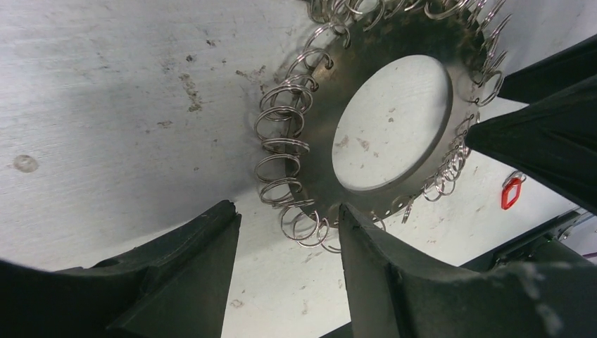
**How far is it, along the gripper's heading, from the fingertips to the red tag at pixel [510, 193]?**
roughly 10.1 centimeters

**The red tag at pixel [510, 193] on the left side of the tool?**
no

